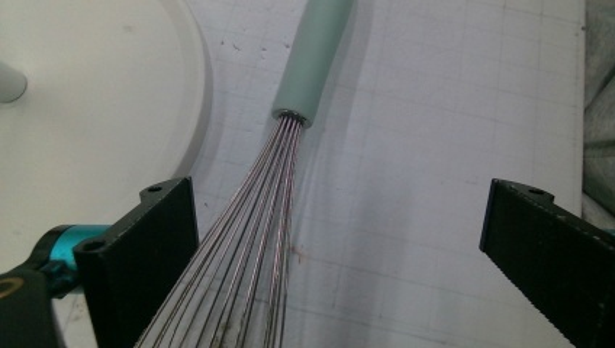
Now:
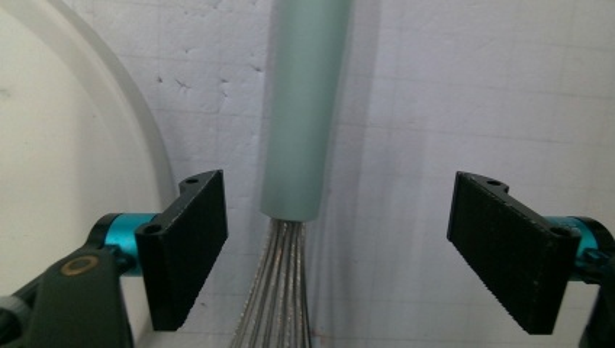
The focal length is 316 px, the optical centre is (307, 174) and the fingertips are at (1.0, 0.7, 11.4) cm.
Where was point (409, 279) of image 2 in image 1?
[383, 213]
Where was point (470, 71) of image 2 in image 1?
[432, 66]
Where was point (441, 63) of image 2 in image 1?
[411, 58]
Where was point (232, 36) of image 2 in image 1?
[275, 26]
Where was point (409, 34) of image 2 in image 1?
[390, 39]
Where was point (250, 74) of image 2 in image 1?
[281, 48]
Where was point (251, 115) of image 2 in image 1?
[277, 71]
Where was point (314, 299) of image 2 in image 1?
[298, 217]
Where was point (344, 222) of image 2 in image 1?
[332, 155]
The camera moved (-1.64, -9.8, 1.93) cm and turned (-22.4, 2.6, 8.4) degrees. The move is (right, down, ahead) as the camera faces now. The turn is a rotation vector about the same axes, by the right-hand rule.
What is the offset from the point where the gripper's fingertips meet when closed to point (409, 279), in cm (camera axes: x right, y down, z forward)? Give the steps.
Match in image 1: (383, 213)
Lens distortion: small
Without the rotation = (383, 213) rotated by (22.4, -2.6, -8.4) degrees = (366, 77)
Parallax in y = 77 − 279 = -202 px
Pixels from centre = 77 − 174 = -97 px
Depth = (focal length × move down − pixels from centre × move ahead) / parallax = (316 × (-9.8) − (-97) × 1.93) / (-202) = (-3096.8 − (-187.21)) / (-202) = -2909.59 / (-202) = 14.4 cm
Right of the camera = (x − centre x) × depth / focal length = (409 − 307) × 14.4 / 316 = 4.6 cm
Down from the camera = (y − centre y) × depth / focal length = (279 − 174) × 14.4 / 316 = 4.8 cm
From the fingertips = (right, down, depth) − fingertips = (4.6, 4.8, 14.4) − (1.0, 0.7, 11.4) = (3.6, 4.1, 3.0) cm
Would the fingertips close on that exact spot? no
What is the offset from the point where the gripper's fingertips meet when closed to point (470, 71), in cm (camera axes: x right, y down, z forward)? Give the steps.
Match in image 1: (432, 66)
Lens distortion: small
Without the rotation = (432, 66) rotated by (22.4, -2.6, -8.4) degrees = (415, -122)
Parallax in y = -122 − 71 = -193 px
Pixels from centre = -122 − 174 = -296 px
Depth = (focal length × move down − pixels from centre × move ahead) / parallax = (316 × (-9.8) − (-296) × 1.93) / (-193) = (-3096.8 − (-571.28)) / (-193) = -2525.52 / (-193) = 13.1 cm
Right of the camera = (x − centre x) × depth / focal length = (470 − 307) × 13.1 / 316 = 6.8 cm
Down from the camera = (y − centre y) × depth / focal length = (71 − 174) × 13.1 / 316 = -4.3 cm
From the fingertips = (right, down, depth) − fingertips = (6.8, -4.3, 13.1) − (1.0, 0.7, 11.4) = (5.8, -5.0, 1.7) cm
Would the fingertips close on that exact spot? no
